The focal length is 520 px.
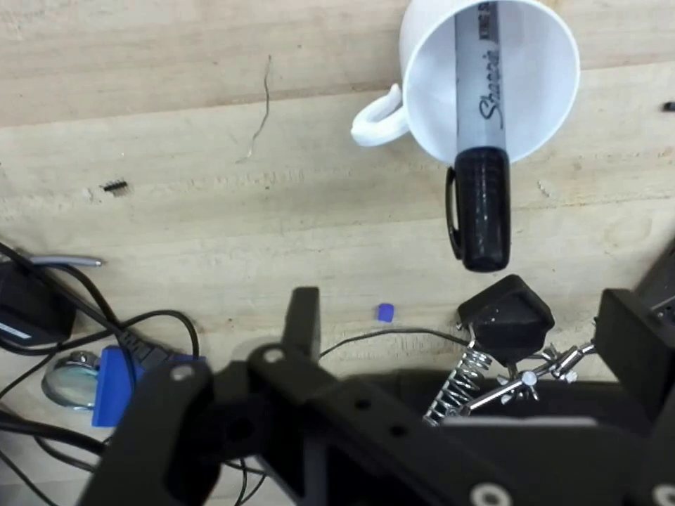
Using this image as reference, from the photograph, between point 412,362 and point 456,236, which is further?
point 412,362

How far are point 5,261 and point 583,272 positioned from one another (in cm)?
41.0

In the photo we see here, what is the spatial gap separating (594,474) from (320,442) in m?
0.05

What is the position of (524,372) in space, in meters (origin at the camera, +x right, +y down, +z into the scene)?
(0.127, 0.081, 0.344)

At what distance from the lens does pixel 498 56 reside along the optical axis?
228 millimetres

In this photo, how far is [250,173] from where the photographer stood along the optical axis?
0.34 metres

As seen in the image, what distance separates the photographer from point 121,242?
1.216 feet

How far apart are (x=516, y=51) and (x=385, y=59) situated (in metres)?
0.07

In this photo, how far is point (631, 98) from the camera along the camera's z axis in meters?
0.30

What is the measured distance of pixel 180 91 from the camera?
302mm

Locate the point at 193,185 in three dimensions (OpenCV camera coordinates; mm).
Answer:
(-93, -44, 341)

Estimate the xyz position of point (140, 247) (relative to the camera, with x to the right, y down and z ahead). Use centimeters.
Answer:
(-13.9, -0.4, 37.3)

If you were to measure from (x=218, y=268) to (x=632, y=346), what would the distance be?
0.985ft

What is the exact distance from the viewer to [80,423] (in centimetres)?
49.9

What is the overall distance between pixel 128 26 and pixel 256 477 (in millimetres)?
455

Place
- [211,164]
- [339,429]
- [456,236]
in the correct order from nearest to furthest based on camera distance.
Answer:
[339,429] → [456,236] → [211,164]

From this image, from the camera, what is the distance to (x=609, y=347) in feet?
0.49

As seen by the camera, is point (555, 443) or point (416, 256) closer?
point (555, 443)

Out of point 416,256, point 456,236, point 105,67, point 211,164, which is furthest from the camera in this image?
point 416,256

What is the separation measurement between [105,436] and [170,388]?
0.47 m

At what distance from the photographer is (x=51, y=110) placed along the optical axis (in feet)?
1.02

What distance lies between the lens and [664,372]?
122mm

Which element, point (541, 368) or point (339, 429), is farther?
point (541, 368)
